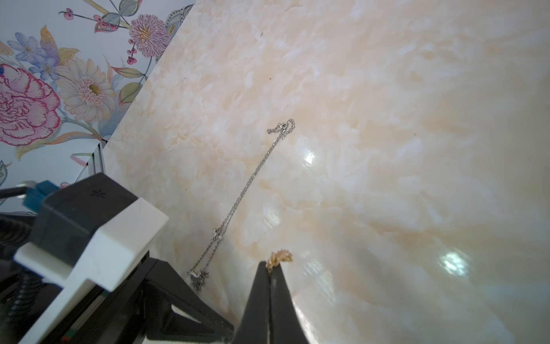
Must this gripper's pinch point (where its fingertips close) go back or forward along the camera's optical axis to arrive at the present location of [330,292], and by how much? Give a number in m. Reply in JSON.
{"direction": "forward", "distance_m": 0.039}

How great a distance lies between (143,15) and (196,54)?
0.228 meters

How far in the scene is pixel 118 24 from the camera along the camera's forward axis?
43.9 centimetres

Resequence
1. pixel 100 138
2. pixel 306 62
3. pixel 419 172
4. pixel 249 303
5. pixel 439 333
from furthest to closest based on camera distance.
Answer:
pixel 100 138 → pixel 306 62 → pixel 419 172 → pixel 439 333 → pixel 249 303

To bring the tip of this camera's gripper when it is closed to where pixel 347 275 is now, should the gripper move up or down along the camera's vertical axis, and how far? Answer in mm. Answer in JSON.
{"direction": "down", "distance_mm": 20}

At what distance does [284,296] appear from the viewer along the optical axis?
7.2 cm

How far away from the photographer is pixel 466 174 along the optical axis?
0.378 feet

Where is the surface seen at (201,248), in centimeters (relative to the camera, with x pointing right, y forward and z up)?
(-7.3, 20.9, -8.4)

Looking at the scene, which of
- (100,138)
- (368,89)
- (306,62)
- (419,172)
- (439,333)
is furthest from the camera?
(100,138)

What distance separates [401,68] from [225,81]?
0.219 metres

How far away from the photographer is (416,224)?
4.75 inches

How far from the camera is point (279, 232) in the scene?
0.549 ft

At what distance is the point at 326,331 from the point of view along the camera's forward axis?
0.128 meters

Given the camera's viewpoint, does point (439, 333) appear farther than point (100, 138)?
No

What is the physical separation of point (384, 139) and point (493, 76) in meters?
0.070

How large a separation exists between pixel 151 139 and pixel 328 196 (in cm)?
34.1

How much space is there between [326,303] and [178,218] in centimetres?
19.5

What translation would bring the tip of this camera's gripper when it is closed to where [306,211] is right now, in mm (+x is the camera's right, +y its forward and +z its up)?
(31, 65, 14)

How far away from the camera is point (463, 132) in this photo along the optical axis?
4.80 inches

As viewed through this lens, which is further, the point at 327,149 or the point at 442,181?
the point at 327,149

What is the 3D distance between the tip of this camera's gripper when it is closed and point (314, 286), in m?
0.064

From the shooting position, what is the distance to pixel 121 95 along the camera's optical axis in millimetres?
501

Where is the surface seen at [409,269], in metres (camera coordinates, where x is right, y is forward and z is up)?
(0.085, 0.116, -0.059)

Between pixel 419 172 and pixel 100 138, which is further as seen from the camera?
pixel 100 138

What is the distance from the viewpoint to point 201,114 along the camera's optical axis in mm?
292

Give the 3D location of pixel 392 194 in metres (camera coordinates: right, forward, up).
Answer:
(0.085, 0.132, -0.019)

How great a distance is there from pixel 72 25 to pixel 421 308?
66.9cm
